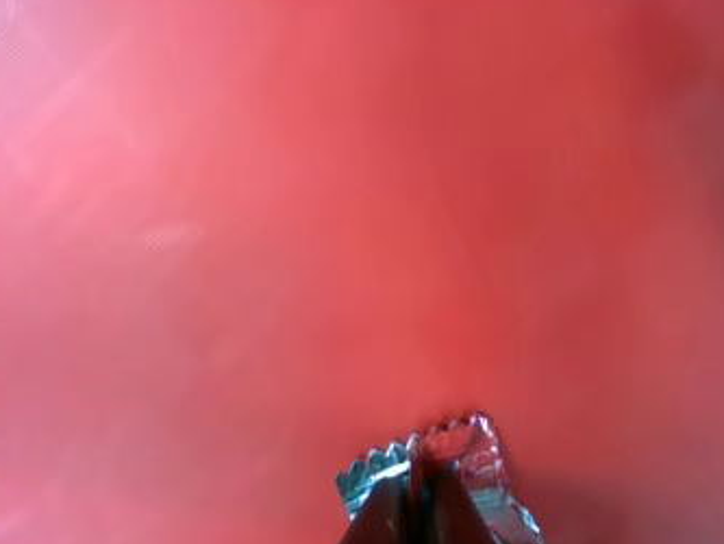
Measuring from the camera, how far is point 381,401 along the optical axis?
97 millimetres

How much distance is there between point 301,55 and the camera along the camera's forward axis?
89 mm

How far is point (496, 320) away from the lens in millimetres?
92

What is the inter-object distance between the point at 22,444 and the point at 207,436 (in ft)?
0.088

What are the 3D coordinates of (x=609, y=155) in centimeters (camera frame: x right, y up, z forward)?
(3.1, 1.5, 8.6)

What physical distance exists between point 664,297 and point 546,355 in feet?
0.056

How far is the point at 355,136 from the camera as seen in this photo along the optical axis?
3.54 inches

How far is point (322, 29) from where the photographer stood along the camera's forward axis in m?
0.088

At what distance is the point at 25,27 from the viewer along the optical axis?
9.2 cm

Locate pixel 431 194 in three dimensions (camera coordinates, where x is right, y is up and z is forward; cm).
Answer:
(0.9, 1.0, 9.0)

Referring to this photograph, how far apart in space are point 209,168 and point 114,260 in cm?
1.8

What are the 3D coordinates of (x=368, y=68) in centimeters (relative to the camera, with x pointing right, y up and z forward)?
(0.1, 2.5, 8.8)

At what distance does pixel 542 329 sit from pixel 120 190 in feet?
0.191

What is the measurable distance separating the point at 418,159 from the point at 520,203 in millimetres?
14

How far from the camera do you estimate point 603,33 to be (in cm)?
8.4

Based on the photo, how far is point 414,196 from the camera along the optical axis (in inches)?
3.56

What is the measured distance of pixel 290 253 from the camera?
9.4 centimetres
